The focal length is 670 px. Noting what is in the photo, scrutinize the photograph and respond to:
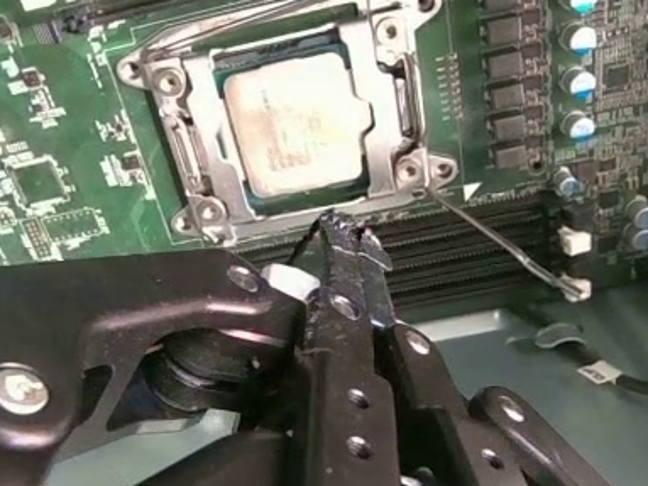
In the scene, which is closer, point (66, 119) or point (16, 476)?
point (16, 476)

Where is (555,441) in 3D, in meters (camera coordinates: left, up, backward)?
(-0.039, -0.033, -0.112)

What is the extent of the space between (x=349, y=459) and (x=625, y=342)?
0.193 m

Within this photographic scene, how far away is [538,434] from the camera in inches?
4.37

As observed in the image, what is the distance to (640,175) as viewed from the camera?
24.2 centimetres

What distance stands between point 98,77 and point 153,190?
0.042 m

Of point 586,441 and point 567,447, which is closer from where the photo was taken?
point 567,447

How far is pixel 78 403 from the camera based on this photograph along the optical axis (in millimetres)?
70

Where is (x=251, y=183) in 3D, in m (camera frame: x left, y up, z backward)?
(0.025, 0.020, -0.228)

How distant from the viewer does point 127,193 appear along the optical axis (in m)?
0.236

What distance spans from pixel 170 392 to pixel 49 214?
15.8cm

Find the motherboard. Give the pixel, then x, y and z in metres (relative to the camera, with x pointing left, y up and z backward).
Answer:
(39, 126), at (0.095, 0.039, -0.223)

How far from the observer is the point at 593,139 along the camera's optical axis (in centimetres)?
23.5

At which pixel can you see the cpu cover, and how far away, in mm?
(405, 83), 219 mm

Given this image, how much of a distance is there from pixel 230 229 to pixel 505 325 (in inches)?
4.45

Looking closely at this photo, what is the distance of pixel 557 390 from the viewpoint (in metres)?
0.231

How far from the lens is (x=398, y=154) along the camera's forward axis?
9.12 inches

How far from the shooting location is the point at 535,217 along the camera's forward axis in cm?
24.5

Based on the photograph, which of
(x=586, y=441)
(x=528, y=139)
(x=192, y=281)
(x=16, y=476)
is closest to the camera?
(x=16, y=476)
